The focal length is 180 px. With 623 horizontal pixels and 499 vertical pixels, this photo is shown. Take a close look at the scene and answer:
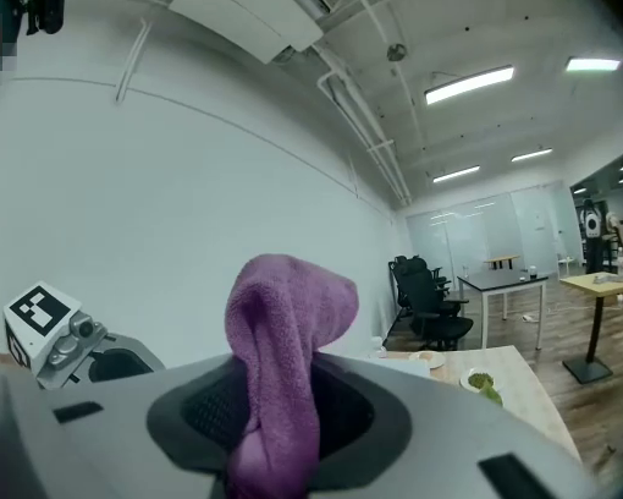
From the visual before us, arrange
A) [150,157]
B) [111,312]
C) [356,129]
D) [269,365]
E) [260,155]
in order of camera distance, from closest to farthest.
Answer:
1. [269,365]
2. [111,312]
3. [150,157]
4. [260,155]
5. [356,129]

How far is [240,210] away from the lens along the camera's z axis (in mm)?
882

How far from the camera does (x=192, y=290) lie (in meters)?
0.598

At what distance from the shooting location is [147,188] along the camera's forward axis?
20.43 inches

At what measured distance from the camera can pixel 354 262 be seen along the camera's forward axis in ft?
6.536

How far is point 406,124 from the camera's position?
3.131m

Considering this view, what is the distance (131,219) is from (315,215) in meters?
1.238

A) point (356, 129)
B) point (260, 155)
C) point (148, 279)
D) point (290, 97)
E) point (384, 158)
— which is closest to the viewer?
point (148, 279)

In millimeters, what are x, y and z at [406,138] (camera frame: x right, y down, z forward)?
(2091, -2371, 3588)

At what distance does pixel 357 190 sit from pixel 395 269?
1575mm

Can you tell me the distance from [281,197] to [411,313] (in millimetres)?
3522

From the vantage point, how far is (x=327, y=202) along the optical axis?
1.747 metres

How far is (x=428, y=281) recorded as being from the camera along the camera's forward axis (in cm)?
202.4

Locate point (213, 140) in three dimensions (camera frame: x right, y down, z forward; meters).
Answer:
(-0.496, -0.594, 0.818)

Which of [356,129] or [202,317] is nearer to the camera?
[202,317]

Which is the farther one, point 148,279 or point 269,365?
point 148,279

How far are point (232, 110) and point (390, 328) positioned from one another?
11.078ft

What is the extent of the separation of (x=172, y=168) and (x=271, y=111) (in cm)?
111.5

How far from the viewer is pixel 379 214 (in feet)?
11.420

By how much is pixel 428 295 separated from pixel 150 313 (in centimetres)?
243.2

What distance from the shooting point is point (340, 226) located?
185.8cm

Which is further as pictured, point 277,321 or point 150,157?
point 150,157

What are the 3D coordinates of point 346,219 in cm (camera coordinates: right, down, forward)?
(38.4, -32.9, 204.0)
